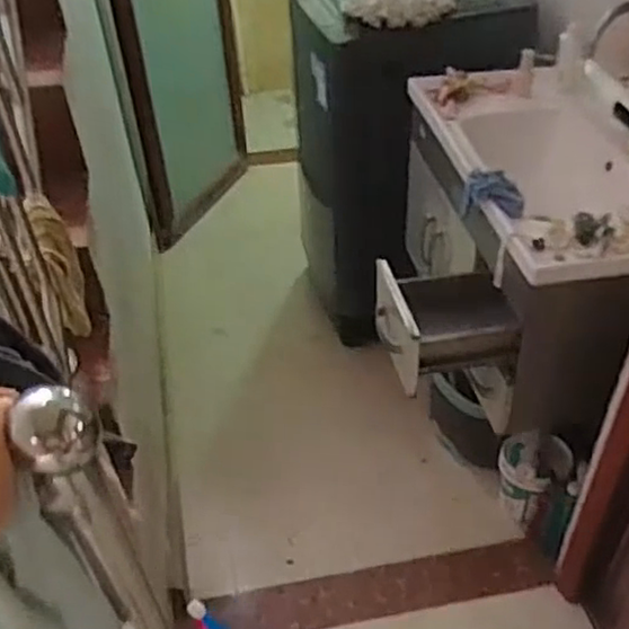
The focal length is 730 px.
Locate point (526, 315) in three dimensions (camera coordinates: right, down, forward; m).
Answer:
(0.460, 0.014, 1.586)

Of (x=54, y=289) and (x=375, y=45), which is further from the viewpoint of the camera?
(x=375, y=45)

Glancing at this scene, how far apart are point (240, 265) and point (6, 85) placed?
53.06 inches

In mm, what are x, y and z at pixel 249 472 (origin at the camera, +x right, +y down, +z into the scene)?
(-172, 434, 1924)

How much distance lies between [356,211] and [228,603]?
1.092m

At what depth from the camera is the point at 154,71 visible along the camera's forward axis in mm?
2655

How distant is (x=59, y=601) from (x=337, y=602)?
954 millimetres

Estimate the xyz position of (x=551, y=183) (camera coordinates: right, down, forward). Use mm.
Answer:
(521, -265, 1667)

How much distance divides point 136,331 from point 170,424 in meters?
0.335

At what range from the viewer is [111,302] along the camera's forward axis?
1.619m

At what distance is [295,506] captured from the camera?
72.27 inches

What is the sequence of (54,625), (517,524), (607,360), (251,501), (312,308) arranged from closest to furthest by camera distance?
(54,625)
(607,360)
(517,524)
(251,501)
(312,308)

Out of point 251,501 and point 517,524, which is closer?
point 517,524

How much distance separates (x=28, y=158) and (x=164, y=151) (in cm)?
137.4

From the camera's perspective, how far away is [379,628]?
1.474 meters

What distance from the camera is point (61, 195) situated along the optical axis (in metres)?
1.582

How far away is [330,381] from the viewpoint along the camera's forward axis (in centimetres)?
215.9

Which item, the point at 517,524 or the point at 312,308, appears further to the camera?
the point at 312,308

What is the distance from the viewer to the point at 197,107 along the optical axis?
2786mm

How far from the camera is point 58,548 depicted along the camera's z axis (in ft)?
2.325

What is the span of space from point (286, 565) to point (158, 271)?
139.9 centimetres

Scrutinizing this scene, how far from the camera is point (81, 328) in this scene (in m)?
1.406

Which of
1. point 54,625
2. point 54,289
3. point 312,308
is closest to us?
point 54,625
